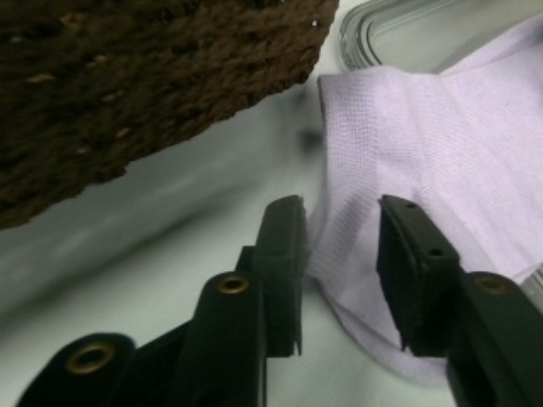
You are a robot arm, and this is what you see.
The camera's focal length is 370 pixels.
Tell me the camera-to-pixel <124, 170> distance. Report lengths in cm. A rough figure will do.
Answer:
11 centimetres
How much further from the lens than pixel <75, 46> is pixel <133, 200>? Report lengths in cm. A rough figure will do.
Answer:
4 centimetres
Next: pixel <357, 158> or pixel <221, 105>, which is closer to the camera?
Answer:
pixel <357, 158>
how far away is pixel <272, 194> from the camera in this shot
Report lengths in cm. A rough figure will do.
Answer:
13 centimetres
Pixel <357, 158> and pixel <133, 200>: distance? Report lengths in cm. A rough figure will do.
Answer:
7 centimetres
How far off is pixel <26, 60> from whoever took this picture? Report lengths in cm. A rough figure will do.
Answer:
7 centimetres
